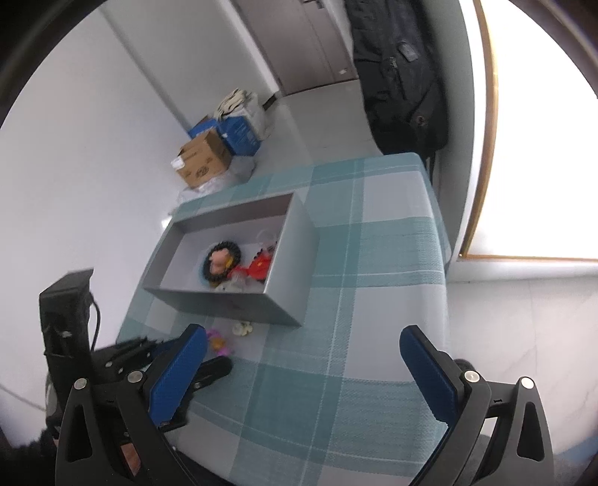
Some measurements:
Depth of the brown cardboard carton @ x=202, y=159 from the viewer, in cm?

104.2 cm

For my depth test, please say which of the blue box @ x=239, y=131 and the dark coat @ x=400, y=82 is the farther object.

the blue box

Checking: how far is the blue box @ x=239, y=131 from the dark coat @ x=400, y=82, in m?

1.217 m

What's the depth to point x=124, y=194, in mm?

846 mm

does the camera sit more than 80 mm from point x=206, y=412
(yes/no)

yes

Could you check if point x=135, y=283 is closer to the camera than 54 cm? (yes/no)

no

